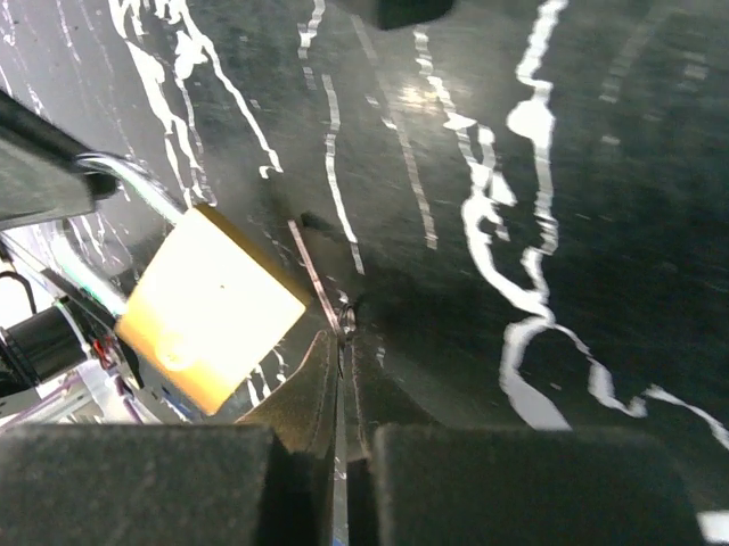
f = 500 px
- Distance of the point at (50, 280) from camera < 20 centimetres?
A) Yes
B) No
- B)
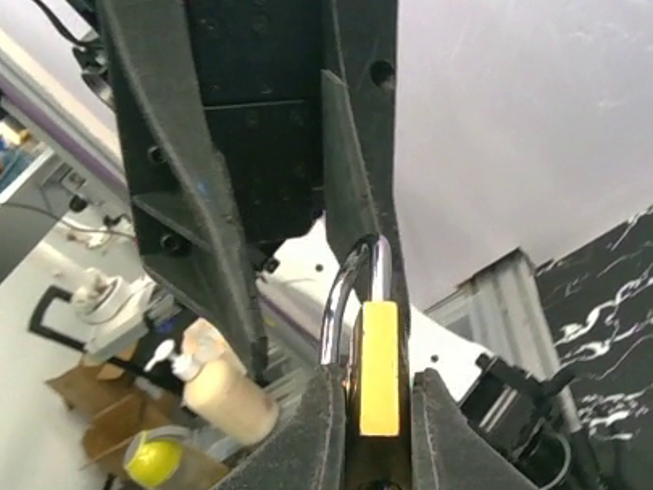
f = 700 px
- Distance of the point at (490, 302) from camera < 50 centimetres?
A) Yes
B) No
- B)
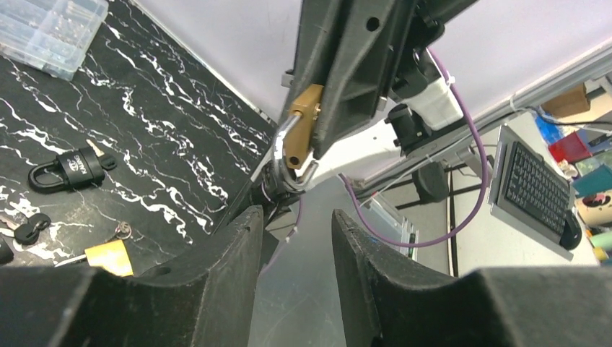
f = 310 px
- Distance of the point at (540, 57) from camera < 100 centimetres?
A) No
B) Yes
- B)
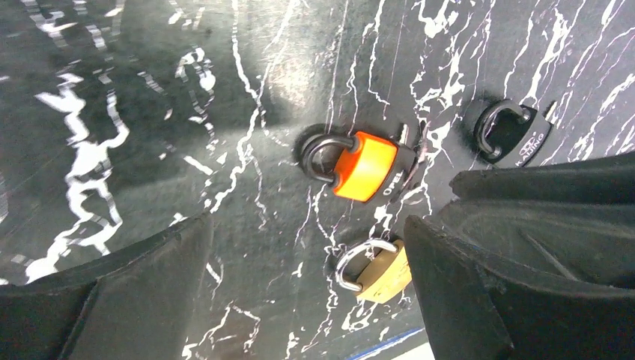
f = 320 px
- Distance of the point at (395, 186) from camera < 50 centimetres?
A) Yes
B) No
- A)
